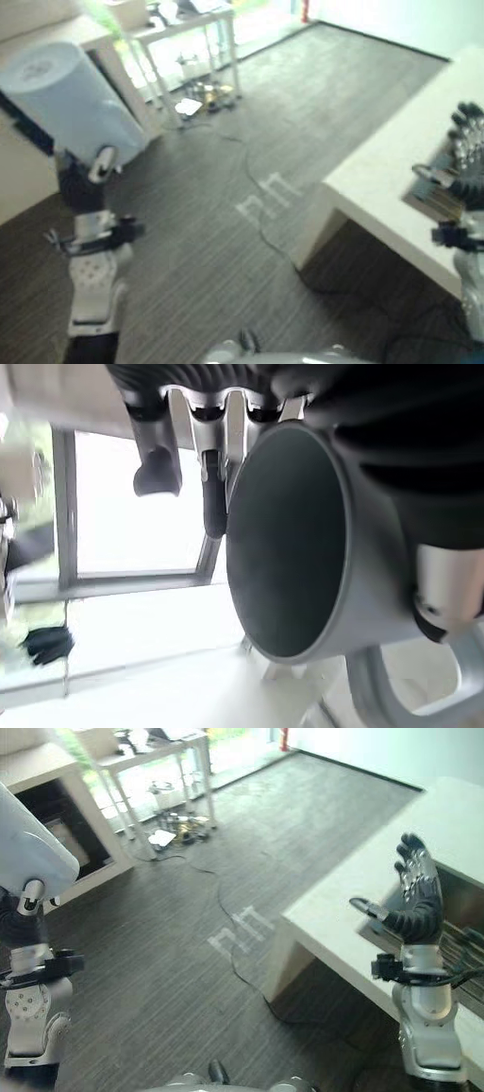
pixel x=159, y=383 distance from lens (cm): 10.8
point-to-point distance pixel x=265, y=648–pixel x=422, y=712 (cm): 6.4
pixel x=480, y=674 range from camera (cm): 10.5
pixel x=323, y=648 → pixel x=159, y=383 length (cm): 10.6
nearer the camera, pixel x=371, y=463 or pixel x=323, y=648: pixel x=371, y=463
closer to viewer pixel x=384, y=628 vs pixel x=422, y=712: pixel x=384, y=628
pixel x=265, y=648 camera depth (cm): 11.7
